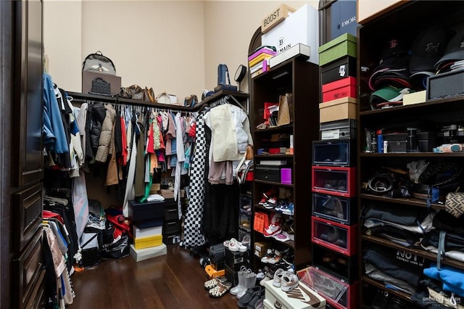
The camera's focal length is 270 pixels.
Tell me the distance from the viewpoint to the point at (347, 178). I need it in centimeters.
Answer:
Depth: 167.5 centimeters.
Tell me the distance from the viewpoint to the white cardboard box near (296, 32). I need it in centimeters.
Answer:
Depth: 209.7 centimeters.
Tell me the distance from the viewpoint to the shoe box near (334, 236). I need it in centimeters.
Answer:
Depth: 178.9 centimeters.
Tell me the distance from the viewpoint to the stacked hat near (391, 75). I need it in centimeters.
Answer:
Depth: 157.1 centimeters.
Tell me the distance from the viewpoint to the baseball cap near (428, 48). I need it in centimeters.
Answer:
Depth: 148.4 centimeters.
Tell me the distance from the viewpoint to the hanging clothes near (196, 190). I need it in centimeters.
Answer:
Depth: 296.4 centimeters.
